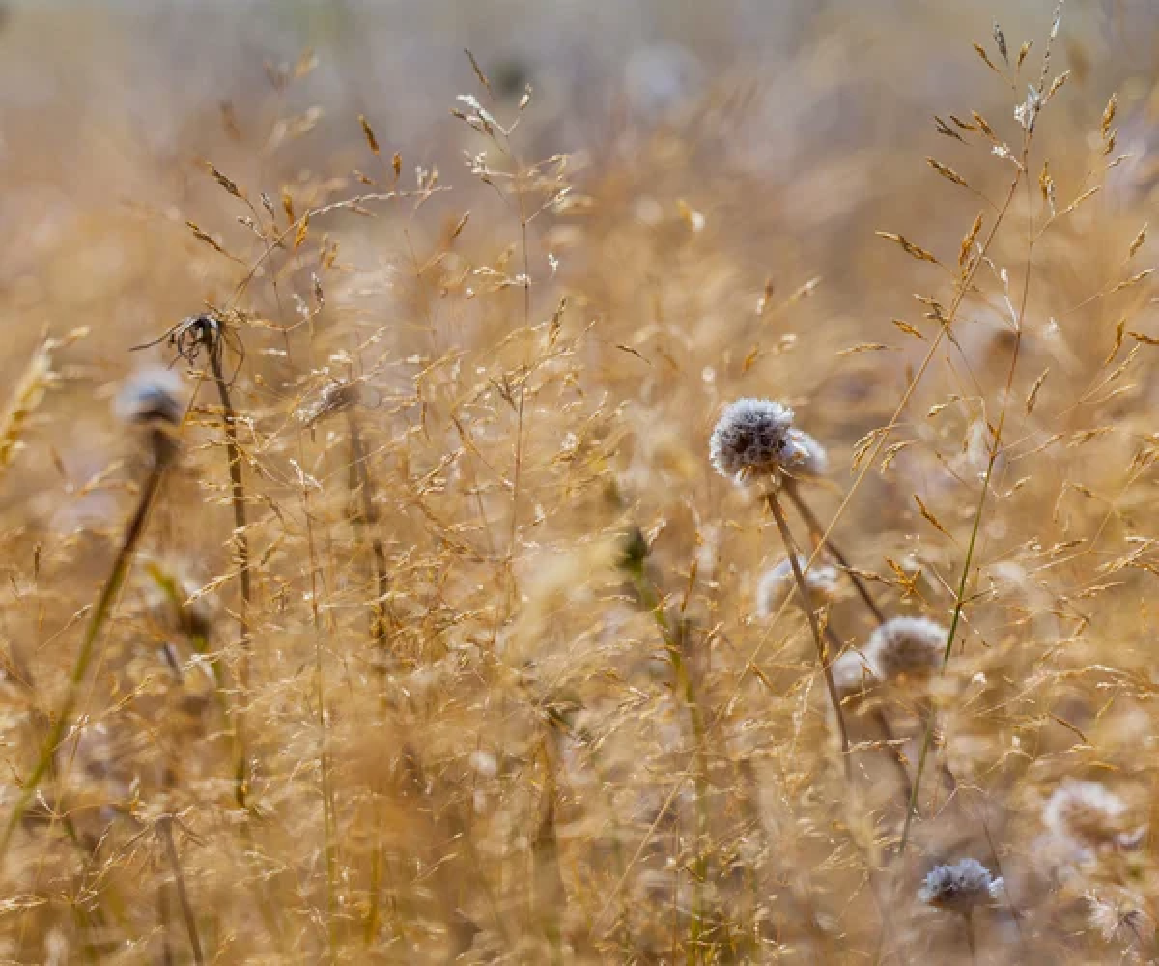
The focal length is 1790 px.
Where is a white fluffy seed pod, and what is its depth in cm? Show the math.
Pixel: (906, 648)
Opposite edges: (870, 655), (945, 638)
Apparent span = sqrt((945 - 870)^2 + (655 - 638)^2) = 77 px
Physical span ≈ 1.8 cm
Depth = focal length * physical span / apparent span = 1790 * 1.8 / 77 = 41.8 cm
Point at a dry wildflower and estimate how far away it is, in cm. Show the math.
Pixel: (153, 408)
Opposite edges: (143, 369), (167, 462)
Apparent span = sqrt((167 - 143)^2 + (462 - 369)^2) = 96 px
Physical span ≈ 2.4 cm
Depth = focal length * physical span / apparent span = 1790 * 2.4 / 96 = 44.8 cm
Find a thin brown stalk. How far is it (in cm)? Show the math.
Pixel: (812, 626)
Opposite edges: (773, 491), (850, 777)
Apparent span = sqrt((850 - 773)^2 + (777 - 491)^2) = 296 px
Physical span ≈ 5.9 cm
Depth = focal length * physical span / apparent span = 1790 * 5.9 / 296 = 35.7 cm
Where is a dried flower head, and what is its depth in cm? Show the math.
Pixel: (756, 441)
Opposite edges: (709, 445), (802, 433)
Apparent span = sqrt((802 - 709)^2 + (445 - 433)^2) = 94 px
Physical span ≈ 2.0 cm
Depth = focal length * physical span / apparent span = 1790 * 2.0 / 94 = 38.1 cm
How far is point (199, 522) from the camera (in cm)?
50.0
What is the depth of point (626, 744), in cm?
36.3
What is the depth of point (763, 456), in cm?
38.6
